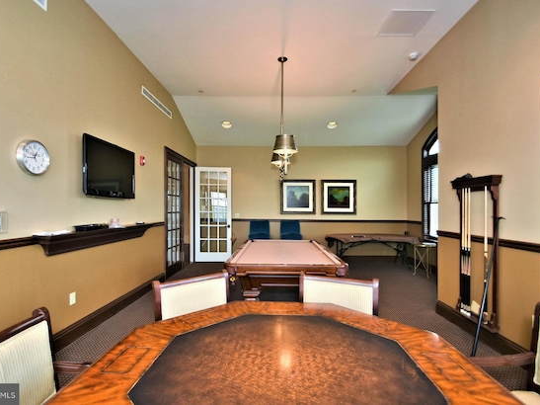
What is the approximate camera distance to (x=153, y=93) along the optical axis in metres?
4.24

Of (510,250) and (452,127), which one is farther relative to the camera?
(452,127)

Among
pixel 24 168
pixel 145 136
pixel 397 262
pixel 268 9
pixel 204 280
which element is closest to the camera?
pixel 204 280

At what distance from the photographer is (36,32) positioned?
2232mm

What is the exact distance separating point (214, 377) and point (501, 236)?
9.25ft

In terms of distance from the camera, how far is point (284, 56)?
359cm

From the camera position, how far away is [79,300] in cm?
272

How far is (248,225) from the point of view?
6.71m

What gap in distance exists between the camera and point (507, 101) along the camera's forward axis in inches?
93.9

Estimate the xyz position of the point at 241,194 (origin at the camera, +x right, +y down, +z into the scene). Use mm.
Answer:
(-717, -212, 6756)

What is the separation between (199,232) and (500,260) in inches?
213

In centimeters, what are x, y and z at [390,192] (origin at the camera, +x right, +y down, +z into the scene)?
(301, -26, 674)

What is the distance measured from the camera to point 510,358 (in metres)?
1.22

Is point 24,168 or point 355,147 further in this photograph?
point 355,147

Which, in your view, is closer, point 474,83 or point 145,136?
point 474,83

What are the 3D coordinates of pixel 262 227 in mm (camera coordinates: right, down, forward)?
(-189, 601, 6457)

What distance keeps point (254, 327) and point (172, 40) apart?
3.41 m

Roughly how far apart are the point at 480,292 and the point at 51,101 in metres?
4.45

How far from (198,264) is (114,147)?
357 centimetres

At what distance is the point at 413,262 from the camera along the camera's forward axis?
241 inches

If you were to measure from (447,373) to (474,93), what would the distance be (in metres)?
2.89

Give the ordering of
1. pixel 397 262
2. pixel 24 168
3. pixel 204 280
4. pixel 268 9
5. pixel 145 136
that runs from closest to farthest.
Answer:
pixel 204 280, pixel 24 168, pixel 268 9, pixel 145 136, pixel 397 262

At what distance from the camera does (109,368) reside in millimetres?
948
